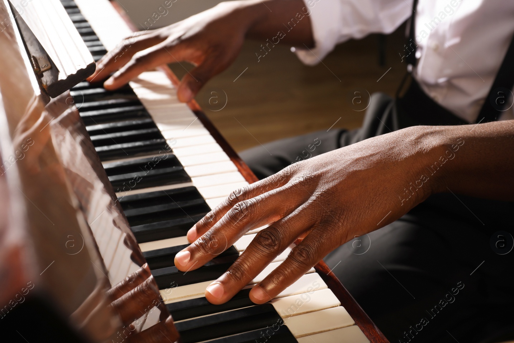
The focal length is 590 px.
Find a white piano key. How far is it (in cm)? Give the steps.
Position in the image: (290, 290)
Opposite edges: (170, 300), (325, 283)
Apparent size = √((325 - 170)² + (300 - 283)²) = 156 px
Actual size ≈ 14.1 cm
Distance from the camera = focal length × actual size / apparent size = 590 × 14.1 / 156 = 53.3 cm
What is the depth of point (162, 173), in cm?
62.9
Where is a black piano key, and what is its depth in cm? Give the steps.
Position in the image: (229, 323)
Opposite edges: (179, 332), (279, 315)
Apparent size = √((279 - 179)² + (332 - 315)²) = 101 px
Actual size ≈ 8.3 cm
Distance from the camera = focal length × actual size / apparent size = 590 × 8.3 / 101 = 48.5 cm
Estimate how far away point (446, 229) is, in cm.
73.9
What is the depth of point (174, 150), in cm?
67.5
